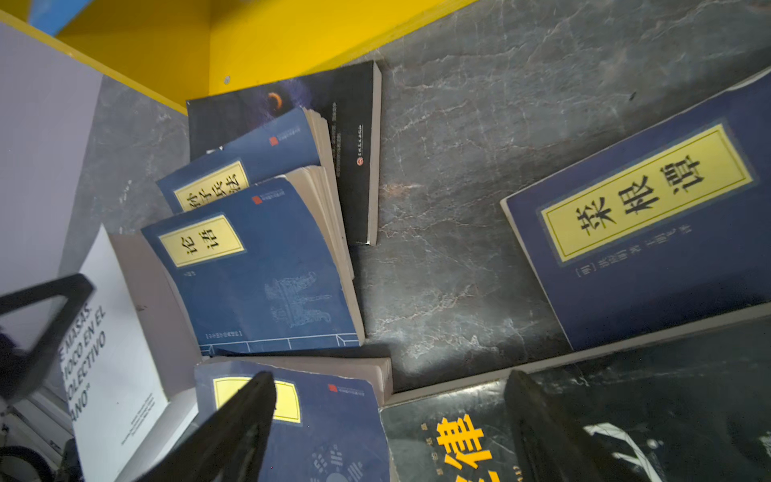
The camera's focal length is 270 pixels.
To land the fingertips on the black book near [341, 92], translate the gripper 38 millimetres to the left, 83 millimetres up and 200 millimetres forward.
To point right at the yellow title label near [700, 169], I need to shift 159 millimetres to the right and 53 millimetres up.
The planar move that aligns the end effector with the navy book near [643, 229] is 137 millimetres to the right and 24 millimetres up.
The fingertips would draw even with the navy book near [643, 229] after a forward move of 65 millimetres.
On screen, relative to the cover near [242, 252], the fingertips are lower.
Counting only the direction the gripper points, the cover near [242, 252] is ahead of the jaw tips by 130 millimetres.
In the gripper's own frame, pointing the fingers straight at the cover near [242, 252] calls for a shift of 117 millimetres to the left and 25 millimetres down.
